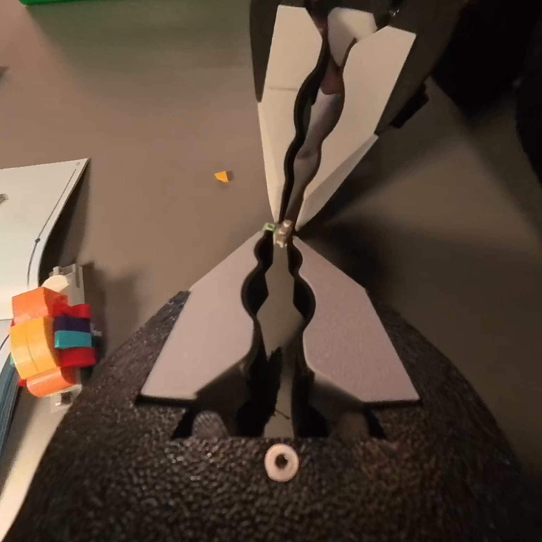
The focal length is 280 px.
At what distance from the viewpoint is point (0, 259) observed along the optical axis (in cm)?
17.4

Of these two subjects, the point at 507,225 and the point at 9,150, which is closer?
the point at 507,225

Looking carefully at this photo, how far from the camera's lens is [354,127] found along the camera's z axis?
5.30 inches

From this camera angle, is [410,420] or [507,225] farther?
[507,225]

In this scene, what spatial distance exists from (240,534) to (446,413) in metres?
0.05

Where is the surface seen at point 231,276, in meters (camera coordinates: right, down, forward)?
(-0.014, 0.002, 0.103)

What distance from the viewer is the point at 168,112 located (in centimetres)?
23.0

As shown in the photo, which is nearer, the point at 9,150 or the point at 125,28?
the point at 9,150

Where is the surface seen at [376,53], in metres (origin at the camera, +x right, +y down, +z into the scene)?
(0.048, -0.097, 0.124)

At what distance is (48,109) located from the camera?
250 millimetres

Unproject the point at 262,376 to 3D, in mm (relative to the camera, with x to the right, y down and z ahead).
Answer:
(-4, 53, 143)

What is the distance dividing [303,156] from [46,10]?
1.217 feet

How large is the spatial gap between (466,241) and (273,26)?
15.0cm

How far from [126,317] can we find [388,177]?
0.596ft

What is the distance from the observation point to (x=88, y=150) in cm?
22.3

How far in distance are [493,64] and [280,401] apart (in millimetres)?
248

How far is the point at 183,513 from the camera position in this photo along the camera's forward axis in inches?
1.77

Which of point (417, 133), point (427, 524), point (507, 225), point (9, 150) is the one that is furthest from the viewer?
point (9, 150)

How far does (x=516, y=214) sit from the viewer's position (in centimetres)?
15.9

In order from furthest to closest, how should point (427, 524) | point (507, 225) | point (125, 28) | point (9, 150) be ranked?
point (125, 28)
point (9, 150)
point (507, 225)
point (427, 524)

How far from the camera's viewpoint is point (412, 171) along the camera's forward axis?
7.07 inches

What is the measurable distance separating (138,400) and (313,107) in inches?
8.71

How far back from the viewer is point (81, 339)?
14.7 cm
